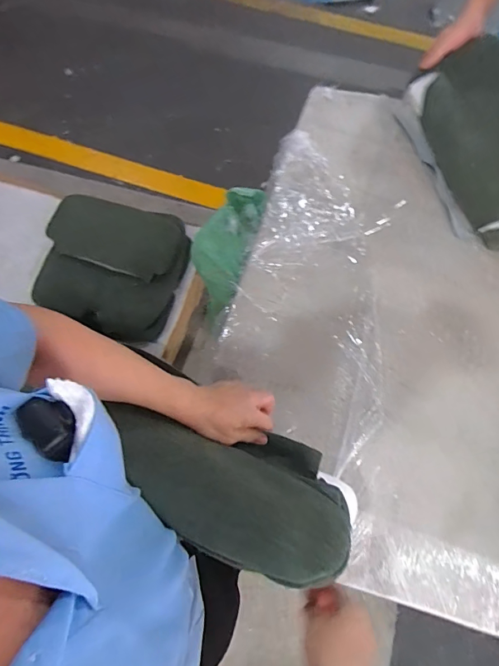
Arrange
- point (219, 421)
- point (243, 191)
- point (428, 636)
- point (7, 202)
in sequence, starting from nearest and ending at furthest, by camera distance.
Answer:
point (219, 421) → point (243, 191) → point (428, 636) → point (7, 202)

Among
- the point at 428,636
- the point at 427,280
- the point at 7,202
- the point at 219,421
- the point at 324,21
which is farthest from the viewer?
the point at 324,21

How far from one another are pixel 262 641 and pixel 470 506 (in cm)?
90.4

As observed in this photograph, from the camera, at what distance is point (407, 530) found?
2.080 feet

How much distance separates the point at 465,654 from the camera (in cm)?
117.3

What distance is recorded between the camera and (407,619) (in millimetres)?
1219

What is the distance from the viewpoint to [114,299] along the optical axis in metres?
1.304

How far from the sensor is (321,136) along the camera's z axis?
0.898 meters

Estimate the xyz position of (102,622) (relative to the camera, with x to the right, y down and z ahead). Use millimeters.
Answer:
(-91, 179, 246)

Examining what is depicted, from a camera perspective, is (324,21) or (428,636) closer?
(428,636)

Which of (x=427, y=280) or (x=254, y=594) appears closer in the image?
(x=427, y=280)

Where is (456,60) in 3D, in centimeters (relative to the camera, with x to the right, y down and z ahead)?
(42.0, -55.3, 80.9)

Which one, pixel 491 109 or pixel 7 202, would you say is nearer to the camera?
pixel 491 109

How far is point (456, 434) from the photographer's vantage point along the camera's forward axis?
672 mm

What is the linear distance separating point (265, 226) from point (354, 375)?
34.4 centimetres

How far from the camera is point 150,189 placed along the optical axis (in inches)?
68.89

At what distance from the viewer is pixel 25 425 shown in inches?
11.48

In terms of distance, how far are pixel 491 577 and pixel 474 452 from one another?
0.184 m

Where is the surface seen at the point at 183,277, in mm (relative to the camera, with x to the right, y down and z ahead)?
(-237, -199, 1437)

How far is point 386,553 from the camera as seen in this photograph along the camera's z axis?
624mm

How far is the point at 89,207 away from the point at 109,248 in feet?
0.485

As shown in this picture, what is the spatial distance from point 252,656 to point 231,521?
1.062m

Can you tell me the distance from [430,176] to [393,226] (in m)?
0.157
